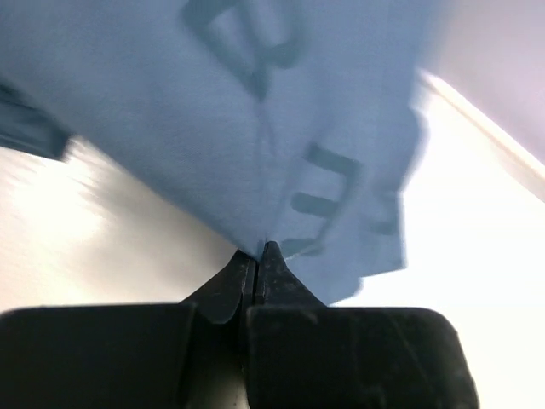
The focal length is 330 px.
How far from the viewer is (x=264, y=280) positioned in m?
0.096

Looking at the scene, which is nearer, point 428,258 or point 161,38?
point 161,38

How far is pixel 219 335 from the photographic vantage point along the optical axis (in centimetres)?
4.5

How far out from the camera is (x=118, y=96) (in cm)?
17.2

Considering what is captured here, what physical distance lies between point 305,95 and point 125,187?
0.128 m

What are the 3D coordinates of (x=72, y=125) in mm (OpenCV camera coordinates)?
(-104, -43, 169)

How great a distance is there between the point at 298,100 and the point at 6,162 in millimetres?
167

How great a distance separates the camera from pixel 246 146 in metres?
0.200

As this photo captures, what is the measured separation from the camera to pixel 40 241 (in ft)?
0.560

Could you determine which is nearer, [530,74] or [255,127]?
[255,127]

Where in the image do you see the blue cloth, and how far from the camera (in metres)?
(255,128), 0.205 metres

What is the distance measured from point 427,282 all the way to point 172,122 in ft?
0.763

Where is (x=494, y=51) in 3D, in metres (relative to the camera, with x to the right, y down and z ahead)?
(0.159, -0.114, 0.238)

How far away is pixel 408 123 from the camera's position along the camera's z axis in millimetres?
268

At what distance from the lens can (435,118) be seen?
0.928 feet

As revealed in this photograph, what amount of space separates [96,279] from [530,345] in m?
0.396

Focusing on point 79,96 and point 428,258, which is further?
point 428,258

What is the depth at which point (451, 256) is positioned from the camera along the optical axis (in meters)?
0.286
